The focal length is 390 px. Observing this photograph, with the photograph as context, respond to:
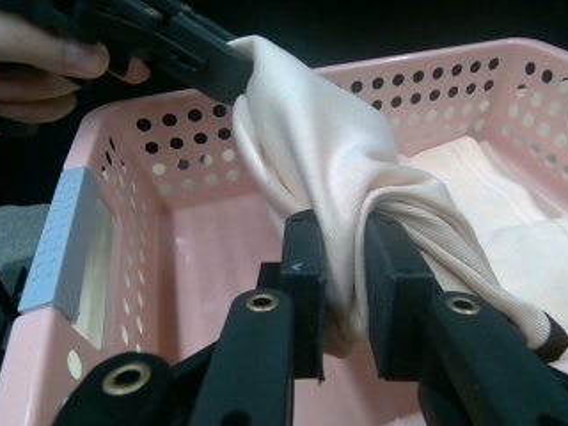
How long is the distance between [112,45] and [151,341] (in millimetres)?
145

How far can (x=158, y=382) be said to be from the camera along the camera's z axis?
0.177 feet

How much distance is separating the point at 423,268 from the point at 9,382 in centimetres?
10.6

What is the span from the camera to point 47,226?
146 millimetres

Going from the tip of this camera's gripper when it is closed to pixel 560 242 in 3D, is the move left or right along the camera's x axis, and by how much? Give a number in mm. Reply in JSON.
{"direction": "right", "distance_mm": 134}

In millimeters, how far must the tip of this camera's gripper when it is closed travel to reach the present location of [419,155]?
209

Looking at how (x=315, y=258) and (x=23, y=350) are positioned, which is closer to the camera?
(x=315, y=258)

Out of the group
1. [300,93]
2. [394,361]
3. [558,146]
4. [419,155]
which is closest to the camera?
[394,361]

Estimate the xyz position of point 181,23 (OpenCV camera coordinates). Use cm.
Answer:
(-4.4, -8.2, 16.8)

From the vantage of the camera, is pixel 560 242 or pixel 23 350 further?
pixel 560 242

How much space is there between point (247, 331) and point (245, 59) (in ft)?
0.47

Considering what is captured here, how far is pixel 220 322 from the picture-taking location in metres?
0.20

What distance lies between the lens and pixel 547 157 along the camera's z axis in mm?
257

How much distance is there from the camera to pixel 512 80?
0.27 meters

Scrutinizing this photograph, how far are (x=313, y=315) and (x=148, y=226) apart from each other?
0.617 ft

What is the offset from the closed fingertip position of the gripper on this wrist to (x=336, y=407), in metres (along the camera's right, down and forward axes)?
(0.009, 0.078, 0.055)

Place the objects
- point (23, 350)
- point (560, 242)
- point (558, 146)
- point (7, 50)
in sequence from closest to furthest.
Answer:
point (23, 350) → point (7, 50) → point (560, 242) → point (558, 146)

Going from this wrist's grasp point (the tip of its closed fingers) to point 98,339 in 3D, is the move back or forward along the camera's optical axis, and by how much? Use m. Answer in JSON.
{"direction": "forward", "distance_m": 0.028}

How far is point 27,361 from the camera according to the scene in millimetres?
105

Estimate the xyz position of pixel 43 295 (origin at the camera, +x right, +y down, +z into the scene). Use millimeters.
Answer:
(-74, 25, 121)

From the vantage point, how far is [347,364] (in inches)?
7.10

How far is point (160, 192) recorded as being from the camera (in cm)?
26.0

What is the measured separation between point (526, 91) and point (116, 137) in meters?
0.27

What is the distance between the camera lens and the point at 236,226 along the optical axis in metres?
0.26

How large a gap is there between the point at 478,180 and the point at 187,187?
0.20m

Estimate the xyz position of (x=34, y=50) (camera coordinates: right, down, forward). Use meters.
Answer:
(-0.106, -0.069, 0.167)

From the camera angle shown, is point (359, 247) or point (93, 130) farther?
point (93, 130)
